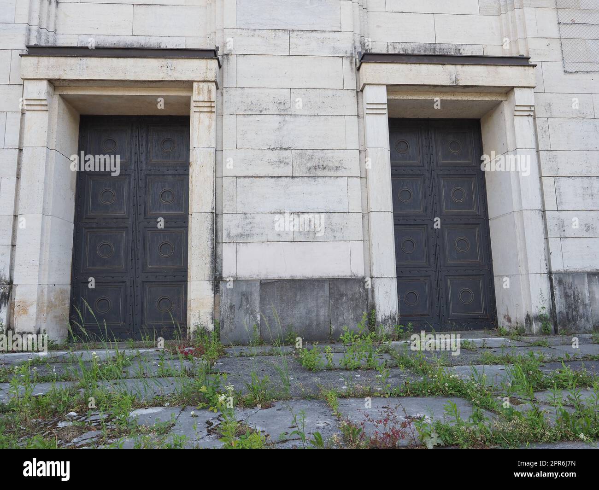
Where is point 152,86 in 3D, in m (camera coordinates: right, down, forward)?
(-2.60, -2.81, 6.84)

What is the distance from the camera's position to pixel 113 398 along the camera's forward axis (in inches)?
132

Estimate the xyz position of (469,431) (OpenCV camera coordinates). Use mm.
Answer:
(1100, 1211, 2504)

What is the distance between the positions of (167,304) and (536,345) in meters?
6.18

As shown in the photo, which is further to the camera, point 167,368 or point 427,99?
point 427,99

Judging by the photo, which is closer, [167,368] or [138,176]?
[167,368]

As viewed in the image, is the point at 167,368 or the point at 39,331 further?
the point at 39,331

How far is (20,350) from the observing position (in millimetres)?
5980

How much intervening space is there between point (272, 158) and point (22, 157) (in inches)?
164

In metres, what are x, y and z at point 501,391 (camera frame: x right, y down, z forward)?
(1.82, 1.32, 3.49)

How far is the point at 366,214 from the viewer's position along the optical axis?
22.6ft

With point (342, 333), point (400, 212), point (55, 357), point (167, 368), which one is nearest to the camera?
point (167, 368)

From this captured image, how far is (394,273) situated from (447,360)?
83.0 inches

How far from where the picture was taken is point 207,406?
329cm

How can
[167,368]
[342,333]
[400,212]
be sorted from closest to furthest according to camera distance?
[167,368]
[342,333]
[400,212]

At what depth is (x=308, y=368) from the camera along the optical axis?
178 inches

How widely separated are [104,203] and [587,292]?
29.7 ft

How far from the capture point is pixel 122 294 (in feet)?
23.5

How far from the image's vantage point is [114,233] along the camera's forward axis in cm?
729

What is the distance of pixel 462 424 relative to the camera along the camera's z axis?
8.31ft

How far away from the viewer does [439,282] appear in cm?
759

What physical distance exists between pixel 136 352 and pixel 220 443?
355 centimetres

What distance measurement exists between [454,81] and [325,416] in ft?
21.4
